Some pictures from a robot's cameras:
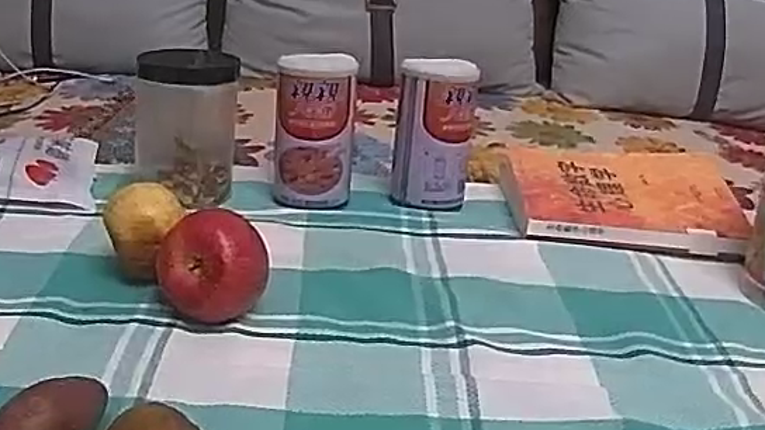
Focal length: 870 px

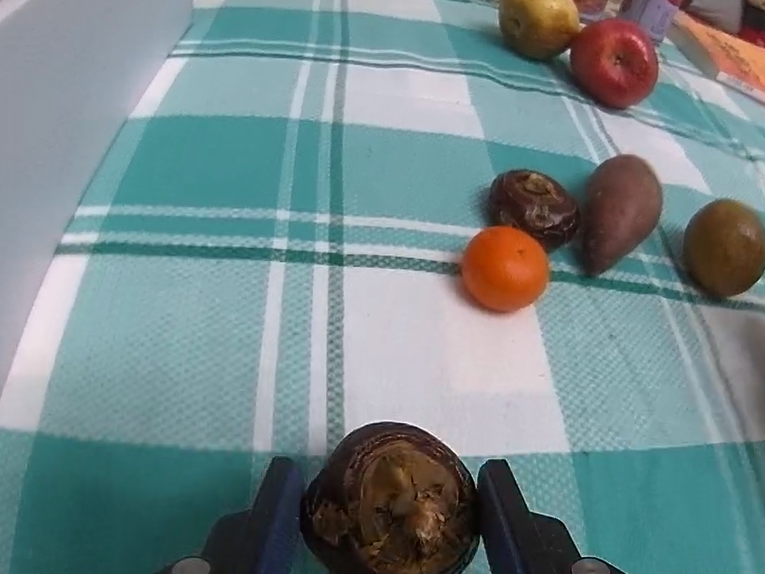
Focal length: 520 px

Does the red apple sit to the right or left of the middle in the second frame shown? Right
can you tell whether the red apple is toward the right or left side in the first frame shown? Left
